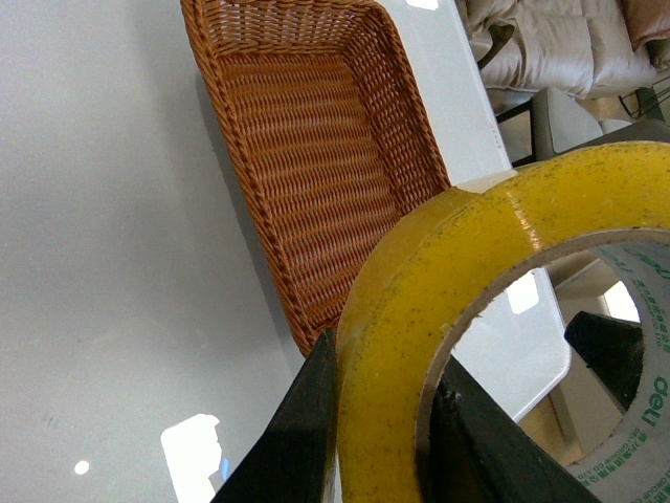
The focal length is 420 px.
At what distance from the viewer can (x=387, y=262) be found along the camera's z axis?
8.6cm

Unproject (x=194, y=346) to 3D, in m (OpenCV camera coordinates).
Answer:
(-0.112, 0.071, 0.331)

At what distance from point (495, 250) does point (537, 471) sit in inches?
1.39

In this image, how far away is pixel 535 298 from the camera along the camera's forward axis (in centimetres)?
62.8

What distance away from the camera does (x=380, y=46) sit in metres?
0.456

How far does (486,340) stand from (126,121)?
1.532 feet

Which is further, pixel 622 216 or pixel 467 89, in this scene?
pixel 467 89

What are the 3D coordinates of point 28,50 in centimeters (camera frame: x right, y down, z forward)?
(-23.1, -15.6, 31.3)

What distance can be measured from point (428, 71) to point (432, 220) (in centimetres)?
58.4

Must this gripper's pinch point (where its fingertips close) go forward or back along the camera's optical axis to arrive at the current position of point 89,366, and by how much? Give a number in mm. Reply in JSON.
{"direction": "forward", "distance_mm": 189}

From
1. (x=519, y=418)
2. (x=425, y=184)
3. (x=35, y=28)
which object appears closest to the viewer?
(x=35, y=28)

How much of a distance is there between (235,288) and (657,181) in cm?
32.0

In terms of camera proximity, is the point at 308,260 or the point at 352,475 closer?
the point at 352,475

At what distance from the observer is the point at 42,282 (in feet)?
0.938

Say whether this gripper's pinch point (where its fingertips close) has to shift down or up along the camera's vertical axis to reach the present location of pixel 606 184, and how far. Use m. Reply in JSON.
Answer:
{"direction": "up", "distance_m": 0.035}

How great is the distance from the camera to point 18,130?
0.298 m

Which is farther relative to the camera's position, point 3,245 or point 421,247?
point 3,245

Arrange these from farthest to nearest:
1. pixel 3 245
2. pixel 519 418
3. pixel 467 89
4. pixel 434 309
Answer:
pixel 467 89 > pixel 519 418 > pixel 3 245 > pixel 434 309

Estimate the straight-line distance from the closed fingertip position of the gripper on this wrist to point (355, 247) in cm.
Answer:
32.0

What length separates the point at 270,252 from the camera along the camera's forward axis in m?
0.310

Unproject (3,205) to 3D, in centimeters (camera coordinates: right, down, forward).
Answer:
(-22.7, -3.5, 28.3)

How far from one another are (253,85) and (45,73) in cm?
16.7

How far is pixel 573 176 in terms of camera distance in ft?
0.245

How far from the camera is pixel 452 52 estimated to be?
64.5 cm

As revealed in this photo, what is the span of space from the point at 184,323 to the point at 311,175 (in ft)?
0.598

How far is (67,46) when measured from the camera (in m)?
0.329

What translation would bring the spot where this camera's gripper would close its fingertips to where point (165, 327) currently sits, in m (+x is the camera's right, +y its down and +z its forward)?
(-0.140, 0.033, 0.222)
